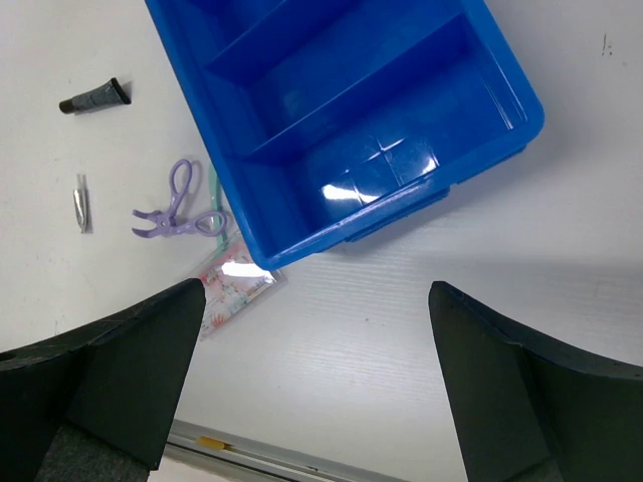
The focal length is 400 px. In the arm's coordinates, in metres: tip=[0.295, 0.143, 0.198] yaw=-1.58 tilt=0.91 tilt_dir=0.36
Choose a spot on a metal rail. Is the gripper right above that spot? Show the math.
Metal rail: at (261, 457)
Where the gripper would land: (422, 253)
Error right in the picture ≈ -0.157 m
Error up in the picture ≈ -0.210 m
Picture right, in the arm's axes = (cos(yaw), sin(yaw)) = (cos(-1.58), sin(-1.58)) = (-0.009, -1.000)
Picture up, in the arm's axes = (-sin(yaw), cos(yaw)) = (1.000, -0.009)
Move = error right * picture right + error up * picture up = -0.157 * (-0.009, -1.000) + (-0.210) * (1.000, -0.009) = (-0.209, 0.159) m
New position = tip + move = (0.295, 0.143) + (-0.209, 0.159) = (0.086, 0.302) m
Distance to move = sqrt((-0.209)^2 + 0.159^2) = 0.263 m
Lined up (within 0.02 m)? 0.263 >= 0.02, so no
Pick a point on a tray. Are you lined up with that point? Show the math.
Tray: at (472, 90)
Where the gripper would land: (422, 253)
Error right in the picture ≈ 0.036 m
Error up in the picture ≈ 0.121 m
Picture right, in the arm's axes = (cos(yaw), sin(yaw)) = (cos(-1.58), sin(-1.58)) = (-0.009, -1.000)
Picture up, in the arm's axes = (-sin(yaw), cos(yaw)) = (1.000, -0.009)
Move = error right * picture right + error up * picture up = 0.036 * (-0.009, -1.000) + 0.121 * (1.000, -0.009) = (0.121, -0.037) m
New position = tip + move = (0.295, 0.143) + (0.121, -0.037) = (0.416, 0.106) m
Distance to move = sqrt(0.121^2 + (-0.037)^2) = 0.127 m
Lined up (within 0.02 m)? 0.127 >= 0.02, so no
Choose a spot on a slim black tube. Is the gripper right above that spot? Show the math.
Slim black tube: at (95, 96)
Where the gripper would land: (422, 253)
Error right in the picture ≈ -0.349 m
Error up in the picture ≈ 0.161 m
Picture right, in the arm's axes = (cos(yaw), sin(yaw)) = (cos(-1.58), sin(-1.58)) = (-0.009, -1.000)
Picture up, in the arm's axes = (-sin(yaw), cos(yaw)) = (1.000, -0.009)
Move = error right * picture right + error up * picture up = -0.349 * (-0.009, -1.000) + 0.161 * (1.000, -0.009) = (0.164, 0.348) m
New position = tip + move = (0.295, 0.143) + (0.164, 0.348) = (0.459, 0.491) m
Distance to move = sqrt(0.164^2 + 0.348^2) = 0.385 m
Lined up (within 0.02 m)? 0.385 >= 0.02, so no
